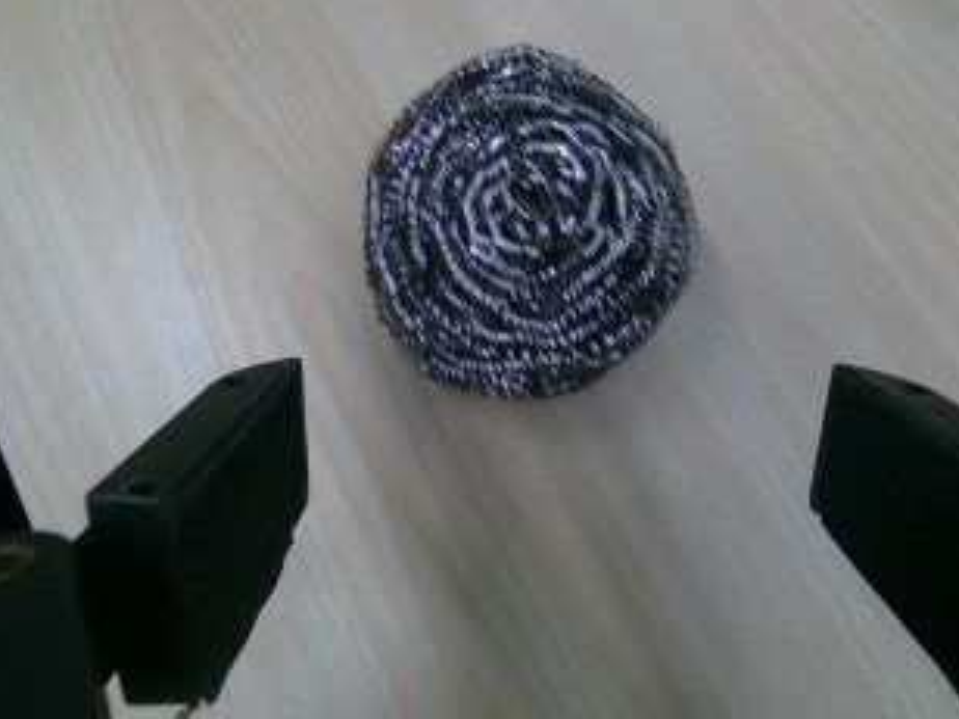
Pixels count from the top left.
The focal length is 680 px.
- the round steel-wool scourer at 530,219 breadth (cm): 5.8
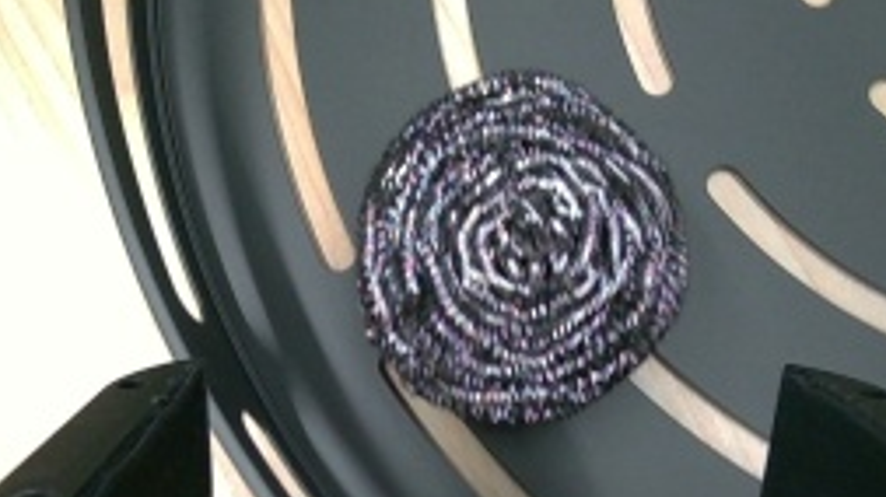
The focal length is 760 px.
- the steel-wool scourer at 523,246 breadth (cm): 5.9
